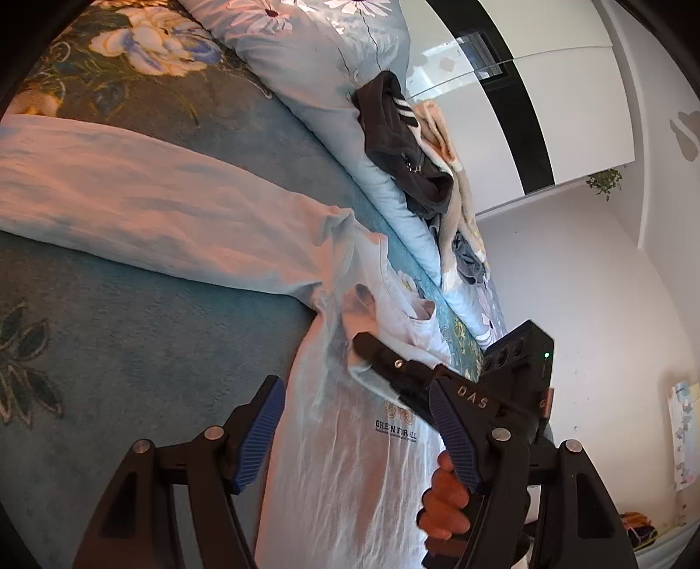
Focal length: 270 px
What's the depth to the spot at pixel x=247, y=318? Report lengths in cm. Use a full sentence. The z-distance from the camera to the spot at pixel x=247, y=318 is 18 cm.
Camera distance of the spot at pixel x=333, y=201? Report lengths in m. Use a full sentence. The distance from the camera to the spot at pixel x=333, y=201 is 0.33 m.
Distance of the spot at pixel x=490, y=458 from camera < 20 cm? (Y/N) Y
